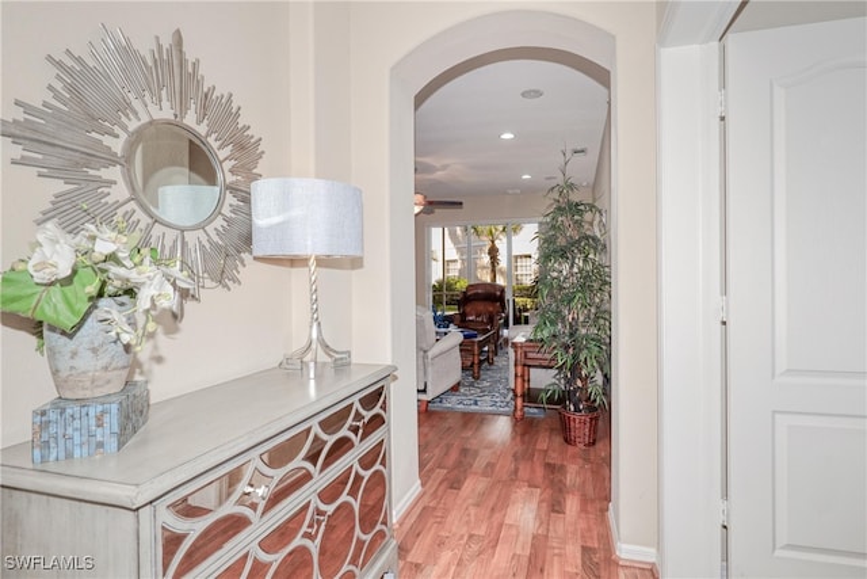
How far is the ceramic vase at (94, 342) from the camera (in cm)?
98.0
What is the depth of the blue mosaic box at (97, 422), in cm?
93.7
